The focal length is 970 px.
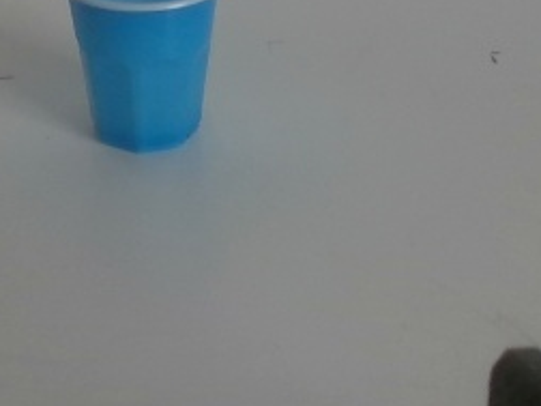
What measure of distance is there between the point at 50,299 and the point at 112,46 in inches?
4.45

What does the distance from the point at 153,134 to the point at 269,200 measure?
0.065 meters

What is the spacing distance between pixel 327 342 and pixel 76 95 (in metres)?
0.210

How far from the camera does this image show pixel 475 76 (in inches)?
20.15

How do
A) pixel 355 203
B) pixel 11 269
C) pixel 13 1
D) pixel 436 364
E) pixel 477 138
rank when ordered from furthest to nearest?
pixel 13 1
pixel 477 138
pixel 355 203
pixel 11 269
pixel 436 364

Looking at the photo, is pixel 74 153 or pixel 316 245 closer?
pixel 316 245

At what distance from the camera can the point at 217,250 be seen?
1.254 feet

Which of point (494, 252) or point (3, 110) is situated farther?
point (3, 110)

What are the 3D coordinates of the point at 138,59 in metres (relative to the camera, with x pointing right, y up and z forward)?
(-0.055, 0.061, 0.404)

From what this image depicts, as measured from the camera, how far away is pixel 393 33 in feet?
1.816

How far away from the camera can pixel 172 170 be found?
1.406ft

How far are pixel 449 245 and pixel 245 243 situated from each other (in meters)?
0.080

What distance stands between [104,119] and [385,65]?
0.163 meters

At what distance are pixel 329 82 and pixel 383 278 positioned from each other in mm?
158

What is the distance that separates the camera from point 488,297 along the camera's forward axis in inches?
14.38

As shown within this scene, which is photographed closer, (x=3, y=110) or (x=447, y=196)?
(x=447, y=196)

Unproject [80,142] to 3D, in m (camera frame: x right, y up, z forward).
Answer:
(-0.088, 0.028, 0.446)

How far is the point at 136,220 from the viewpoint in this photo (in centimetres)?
39.7

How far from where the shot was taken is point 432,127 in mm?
468

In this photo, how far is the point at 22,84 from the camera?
48.9 cm

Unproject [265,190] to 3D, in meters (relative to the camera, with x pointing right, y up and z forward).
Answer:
(-0.002, 0.006, 0.418)

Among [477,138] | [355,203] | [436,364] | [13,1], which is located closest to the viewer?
[436,364]

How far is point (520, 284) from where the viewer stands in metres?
0.373
